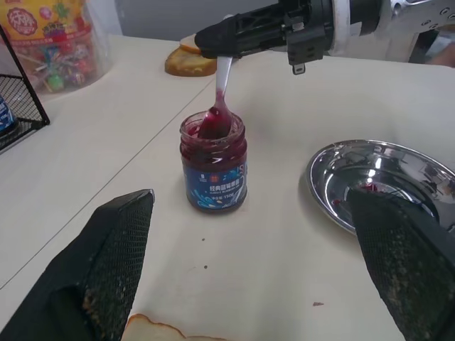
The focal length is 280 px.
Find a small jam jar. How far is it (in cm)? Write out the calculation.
Pixel: (214, 163)
Endpoints: (183, 161), (246, 161)
Apparent span = 246 - 183 = 63 px
Physical span: about 5.3 cm
Depth = focal length * physical span / apparent span = 280 * 5.3 / 63 = 23.6 cm
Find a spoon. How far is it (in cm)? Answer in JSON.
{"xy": [215, 127], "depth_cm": 22.4}
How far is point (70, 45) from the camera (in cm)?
46.1
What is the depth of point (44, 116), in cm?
39.5
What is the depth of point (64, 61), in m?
0.466
